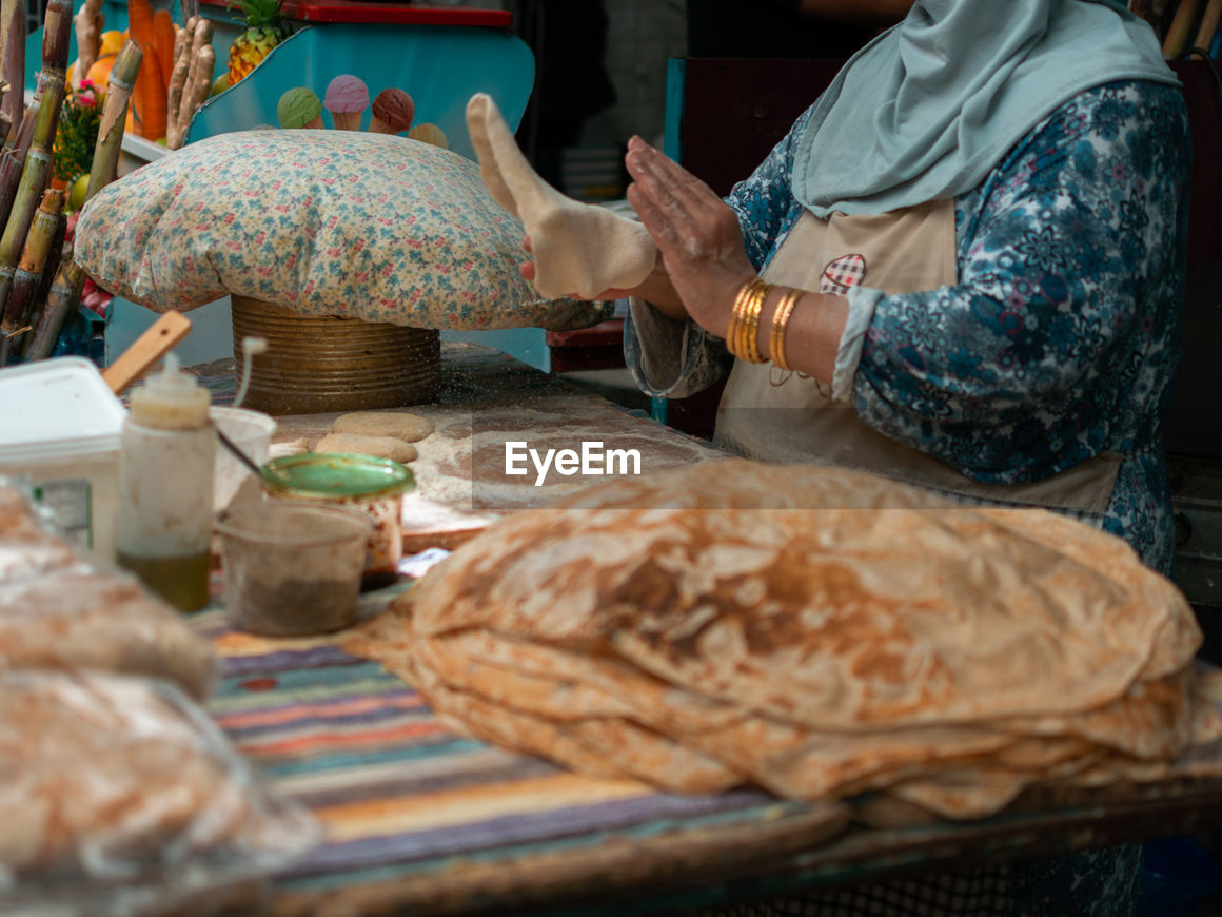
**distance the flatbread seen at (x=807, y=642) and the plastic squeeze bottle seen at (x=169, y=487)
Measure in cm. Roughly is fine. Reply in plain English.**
The Euclidean distance from the flatbread seen at (x=807, y=642) to the plastic squeeze bottle seen at (x=169, y=487) measures 45 cm.

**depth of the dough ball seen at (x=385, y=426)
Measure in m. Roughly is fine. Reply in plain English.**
In camera coordinates, the dough ball seen at (x=385, y=426) has a depth of 1.90 m.

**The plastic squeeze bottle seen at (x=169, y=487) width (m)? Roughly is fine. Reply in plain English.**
The plastic squeeze bottle seen at (x=169, y=487) has a width of 0.06 m.

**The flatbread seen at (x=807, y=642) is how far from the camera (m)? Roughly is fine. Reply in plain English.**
The depth of the flatbread seen at (x=807, y=642) is 1.24 m.

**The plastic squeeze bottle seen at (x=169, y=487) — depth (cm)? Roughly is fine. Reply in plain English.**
Measured from the camera, the plastic squeeze bottle seen at (x=169, y=487) is 136 cm away.

